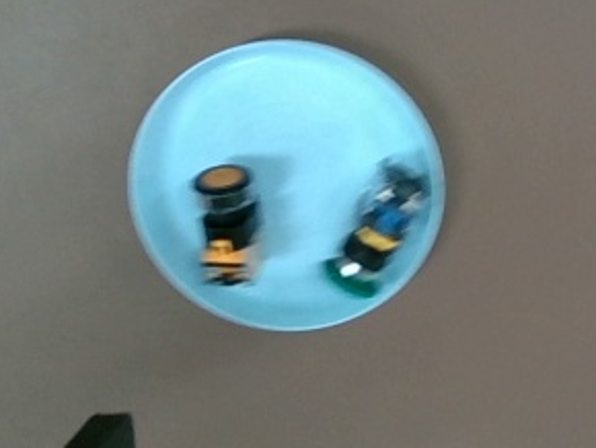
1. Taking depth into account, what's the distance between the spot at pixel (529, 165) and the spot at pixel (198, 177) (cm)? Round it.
They're about 20 centimetres apart.
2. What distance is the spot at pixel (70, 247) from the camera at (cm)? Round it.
Looks like 54 centimetres.
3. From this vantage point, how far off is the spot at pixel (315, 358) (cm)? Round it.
That's 55 centimetres.
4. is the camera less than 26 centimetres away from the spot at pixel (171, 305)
No
